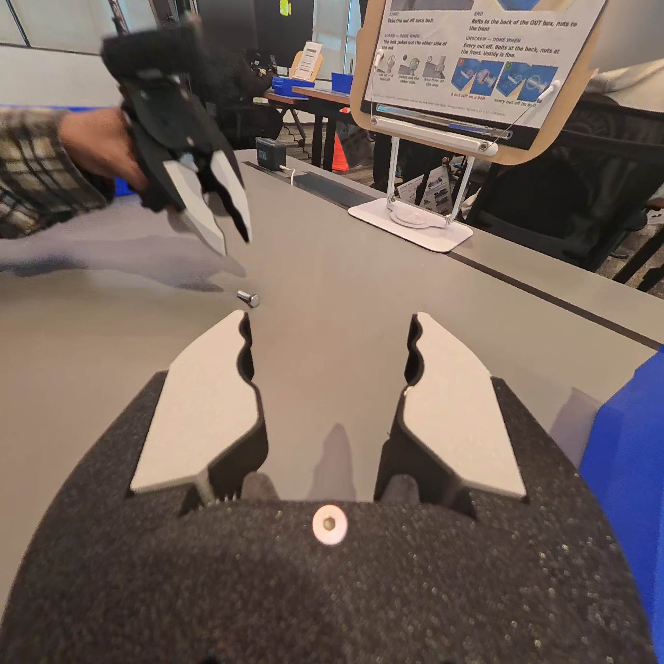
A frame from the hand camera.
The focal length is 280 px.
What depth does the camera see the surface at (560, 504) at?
It's 2.2 inches away.
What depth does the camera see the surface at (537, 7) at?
It's 13.1 inches away.
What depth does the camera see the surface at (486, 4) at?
It's 14.0 inches away.
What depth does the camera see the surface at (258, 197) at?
It's 23.1 inches away.
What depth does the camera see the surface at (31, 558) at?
It's 1.9 inches away.
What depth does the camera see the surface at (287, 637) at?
It's 1.5 inches away.
